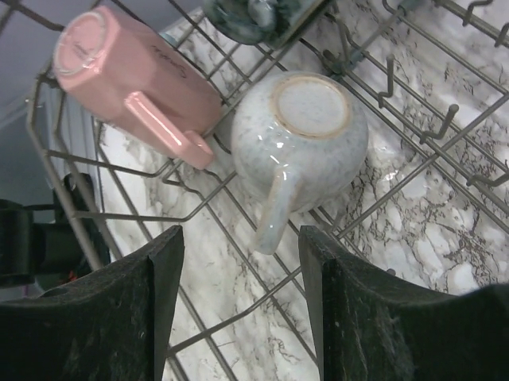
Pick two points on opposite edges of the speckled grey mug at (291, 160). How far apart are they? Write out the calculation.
Physical size ≈ 8.6 cm
Endpoints: (237, 171), (366, 145)
Apparent size = √((366 - 237)² + (171 - 145)²) = 132 px
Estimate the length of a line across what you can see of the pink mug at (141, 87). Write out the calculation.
Physical size ≈ 7.1 cm
Endpoints: (119, 127), (167, 42)
Apparent size = √((167 - 119)² + (127 - 42)²) = 98 px
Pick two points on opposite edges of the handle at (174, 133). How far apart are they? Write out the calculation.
Physical size ≈ 7.2 cm
Endpoints: (130, 95), (209, 164)
Apparent size = √((209 - 130)² + (164 - 95)²) = 105 px
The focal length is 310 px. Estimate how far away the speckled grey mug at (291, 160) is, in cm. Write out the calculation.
Depth = focal length · physical size / apparent size = 310 · 8.6 / 132 = 20.2 cm
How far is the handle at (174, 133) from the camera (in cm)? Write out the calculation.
Depth = focal length · physical size / apparent size = 310 · 7.2 / 105 = 21.3 cm
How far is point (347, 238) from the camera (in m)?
0.28
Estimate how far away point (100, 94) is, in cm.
20.4
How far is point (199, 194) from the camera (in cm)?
35.4
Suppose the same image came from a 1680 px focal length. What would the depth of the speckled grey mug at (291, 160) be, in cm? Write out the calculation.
Depth = focal length · physical size / apparent size = 1680 · 8.6 / 132 = 109.5 cm
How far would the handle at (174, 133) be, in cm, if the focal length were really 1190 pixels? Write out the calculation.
Depth = focal length · physical size / apparent size = 1190 · 7.2 / 105 = 81.6 cm
